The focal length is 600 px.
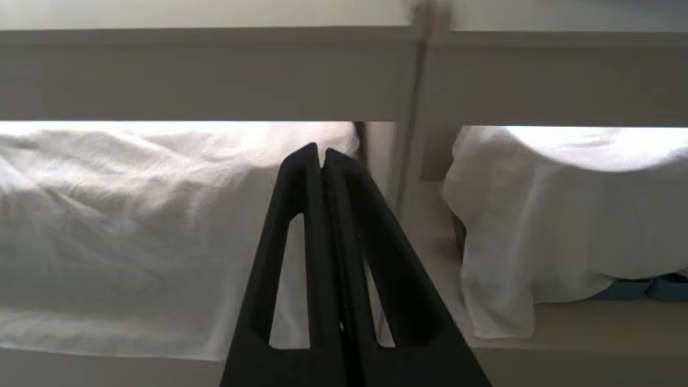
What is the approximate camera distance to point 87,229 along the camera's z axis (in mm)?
810

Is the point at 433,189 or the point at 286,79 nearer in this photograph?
the point at 286,79

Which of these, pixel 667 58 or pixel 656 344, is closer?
pixel 667 58

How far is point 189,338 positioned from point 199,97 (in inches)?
16.92

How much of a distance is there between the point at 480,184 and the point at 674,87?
1.135ft

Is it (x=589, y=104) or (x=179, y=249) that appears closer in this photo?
(x=589, y=104)

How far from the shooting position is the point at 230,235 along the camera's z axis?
32.01 inches

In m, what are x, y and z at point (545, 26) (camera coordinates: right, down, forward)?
(0.163, -0.138, 0.519)

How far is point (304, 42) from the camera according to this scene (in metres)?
0.510

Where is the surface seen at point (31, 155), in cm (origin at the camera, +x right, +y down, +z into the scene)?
(-45.7, -5.5, 83.1)

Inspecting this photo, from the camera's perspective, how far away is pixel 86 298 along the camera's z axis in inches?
33.28

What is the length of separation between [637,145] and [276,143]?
1.524 ft

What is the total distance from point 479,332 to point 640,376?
0.833 feet

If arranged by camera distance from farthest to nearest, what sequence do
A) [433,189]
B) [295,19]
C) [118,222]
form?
[433,189], [118,222], [295,19]

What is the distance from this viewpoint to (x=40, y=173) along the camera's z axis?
820mm

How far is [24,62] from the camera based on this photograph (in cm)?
50.8

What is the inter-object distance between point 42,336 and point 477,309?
0.636 m

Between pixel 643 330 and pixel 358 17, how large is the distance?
2.183ft

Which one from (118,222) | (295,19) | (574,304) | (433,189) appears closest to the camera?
(295,19)

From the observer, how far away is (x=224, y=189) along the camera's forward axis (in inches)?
31.26

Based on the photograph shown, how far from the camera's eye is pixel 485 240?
0.901 metres

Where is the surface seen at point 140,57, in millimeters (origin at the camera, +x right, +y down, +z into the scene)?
(-180, -120, 512)

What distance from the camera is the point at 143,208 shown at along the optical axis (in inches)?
31.60
